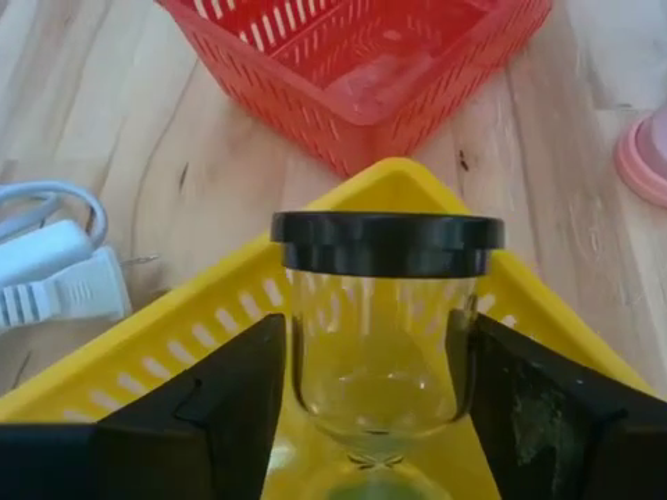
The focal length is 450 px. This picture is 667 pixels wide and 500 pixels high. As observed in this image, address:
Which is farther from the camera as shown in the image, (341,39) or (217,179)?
(341,39)

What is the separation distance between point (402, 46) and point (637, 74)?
10.7cm

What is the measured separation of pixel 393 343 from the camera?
0.076 metres

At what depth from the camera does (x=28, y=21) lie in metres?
0.252

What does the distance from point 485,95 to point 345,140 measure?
95 mm

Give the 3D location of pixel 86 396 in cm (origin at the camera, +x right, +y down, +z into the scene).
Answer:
(-5.6, 3.3, 10.0)

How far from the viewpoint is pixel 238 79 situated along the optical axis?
17.5cm

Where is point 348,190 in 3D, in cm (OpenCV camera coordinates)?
(0.4, -1.5, 11.3)

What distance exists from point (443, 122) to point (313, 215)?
141 mm

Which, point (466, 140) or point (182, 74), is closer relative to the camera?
point (466, 140)

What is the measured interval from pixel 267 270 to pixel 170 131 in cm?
12.5

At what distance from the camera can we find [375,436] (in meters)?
0.079

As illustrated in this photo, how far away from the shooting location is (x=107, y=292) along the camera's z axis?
145 millimetres

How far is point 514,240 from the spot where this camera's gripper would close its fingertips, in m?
0.085

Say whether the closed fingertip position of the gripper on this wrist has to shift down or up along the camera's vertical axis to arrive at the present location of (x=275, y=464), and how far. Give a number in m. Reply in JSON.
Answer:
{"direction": "down", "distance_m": 0.045}

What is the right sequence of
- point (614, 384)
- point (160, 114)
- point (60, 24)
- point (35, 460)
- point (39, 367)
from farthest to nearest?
point (60, 24)
point (160, 114)
point (39, 367)
point (614, 384)
point (35, 460)

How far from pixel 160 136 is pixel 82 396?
0.136 m

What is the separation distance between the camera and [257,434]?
0.078m

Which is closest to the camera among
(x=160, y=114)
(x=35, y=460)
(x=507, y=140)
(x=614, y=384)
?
(x=35, y=460)

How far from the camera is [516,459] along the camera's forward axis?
3.03 inches

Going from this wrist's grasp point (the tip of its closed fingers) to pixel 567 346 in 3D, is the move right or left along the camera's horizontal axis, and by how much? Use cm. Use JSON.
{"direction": "right", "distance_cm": 4.0}

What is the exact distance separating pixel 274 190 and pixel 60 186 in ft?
0.260

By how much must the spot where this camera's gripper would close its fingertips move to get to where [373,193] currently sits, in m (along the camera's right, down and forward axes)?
(0.000, -0.034, 0.005)

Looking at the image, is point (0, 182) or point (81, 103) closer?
point (0, 182)

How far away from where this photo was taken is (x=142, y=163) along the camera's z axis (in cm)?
19.7

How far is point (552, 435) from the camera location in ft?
0.217

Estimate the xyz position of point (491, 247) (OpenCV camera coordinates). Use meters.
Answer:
(0.028, 0.000, 0.079)
